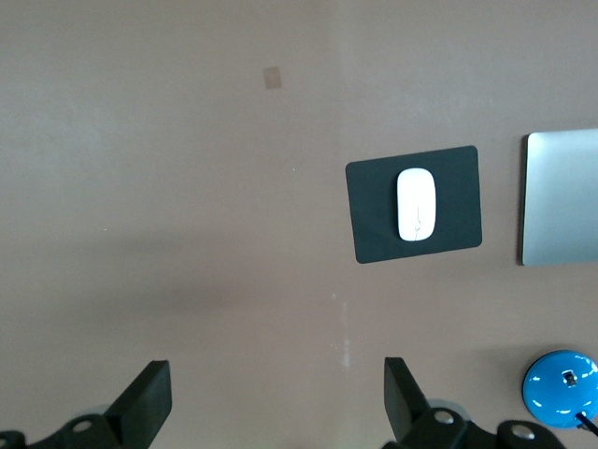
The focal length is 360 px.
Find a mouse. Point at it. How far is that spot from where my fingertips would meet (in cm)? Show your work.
Where the fingertips would meet: at (279, 365), depth ≈ 16.4 cm
Mouse: at (416, 187), depth ≈ 55.7 cm
Forward = object depth - fingertip depth = 55.7 - 16.4 = 39.3 cm
Right of the fingertips ≈ 18.6 cm
Down from the fingertips ≈ -12.5 cm
Straight-line distance = √(forward² + right² + down²) = √(39.3² + 18.6² + (-12.5)²) = 45.2 cm
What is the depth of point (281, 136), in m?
0.541
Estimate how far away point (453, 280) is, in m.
0.598
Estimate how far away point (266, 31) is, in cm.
51.0
